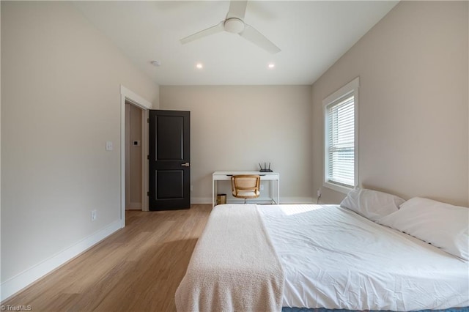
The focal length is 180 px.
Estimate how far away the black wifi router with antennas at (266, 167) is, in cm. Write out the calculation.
Edge pixels: (259, 170), (273, 170)
Actual size ~ 29.5 cm
Apparent size = 273 - 259 = 14 px
Depth = focal length * actual size / apparent size = 180 * 29.5 / 14 = 379.3 cm
